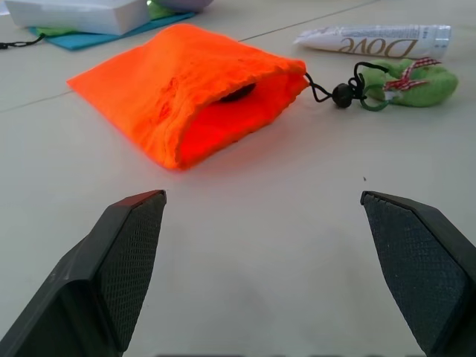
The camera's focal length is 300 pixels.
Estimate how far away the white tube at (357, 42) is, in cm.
28.8
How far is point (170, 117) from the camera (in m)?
0.182
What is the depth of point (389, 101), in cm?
23.0
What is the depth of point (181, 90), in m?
0.188
